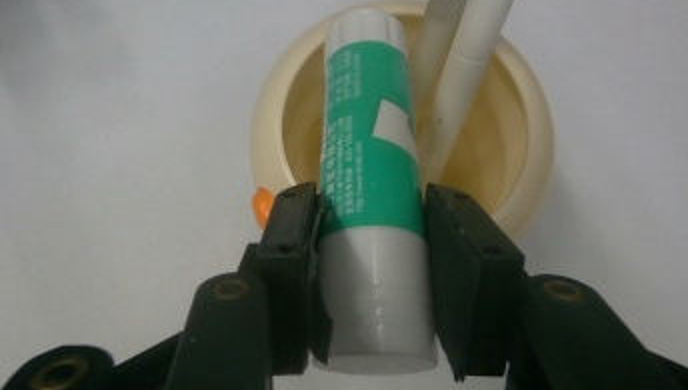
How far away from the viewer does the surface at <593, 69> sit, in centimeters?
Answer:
24.7 centimeters
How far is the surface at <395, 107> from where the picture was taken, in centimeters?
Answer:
9.9 centimeters
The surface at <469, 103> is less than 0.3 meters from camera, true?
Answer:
yes
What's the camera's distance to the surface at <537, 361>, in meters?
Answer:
0.062 meters
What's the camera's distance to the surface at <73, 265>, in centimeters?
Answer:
22.7 centimeters
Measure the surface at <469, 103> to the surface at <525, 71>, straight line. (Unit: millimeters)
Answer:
20 millimeters
